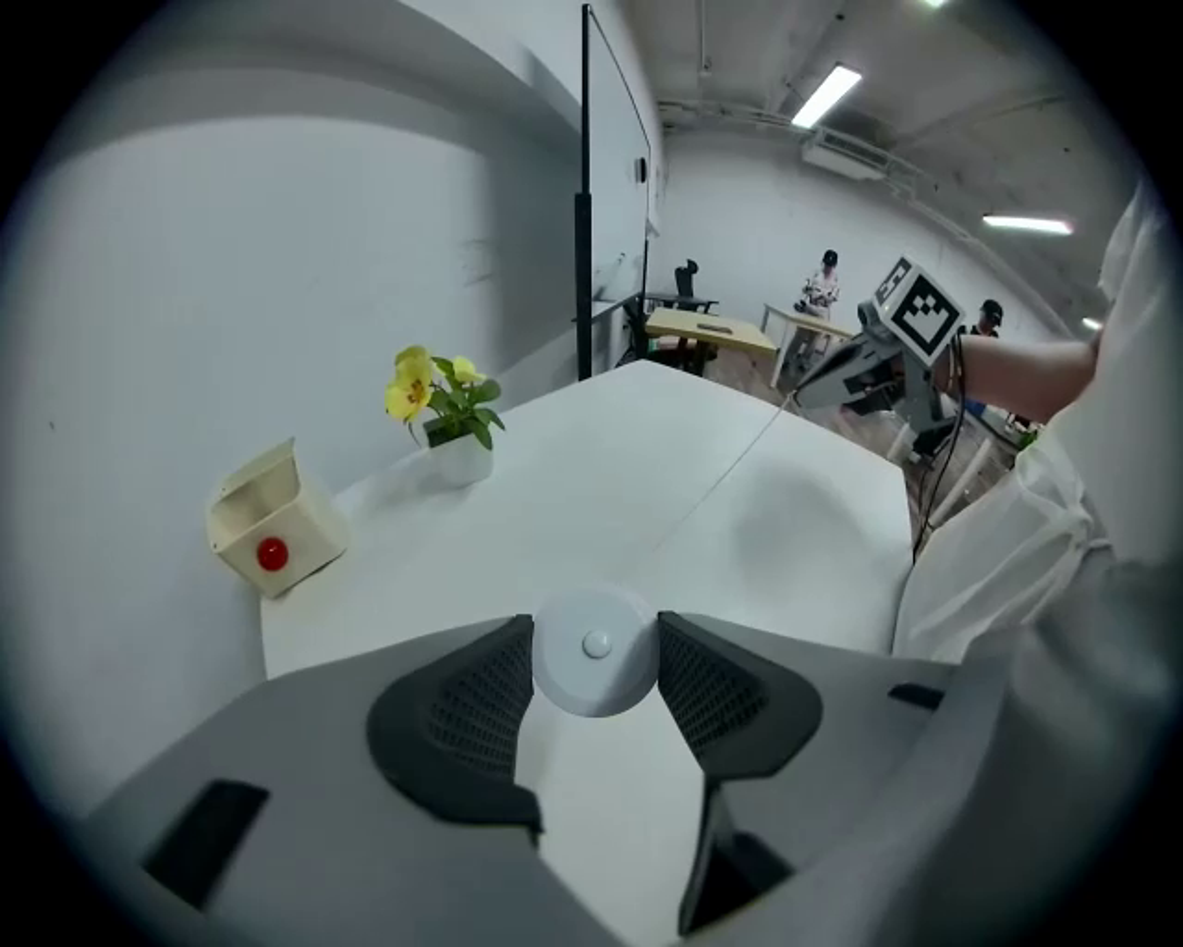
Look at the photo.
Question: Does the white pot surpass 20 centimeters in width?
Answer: No

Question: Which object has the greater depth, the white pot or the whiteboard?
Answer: whiteboard

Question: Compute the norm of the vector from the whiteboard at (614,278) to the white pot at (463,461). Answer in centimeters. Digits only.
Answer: 67.7

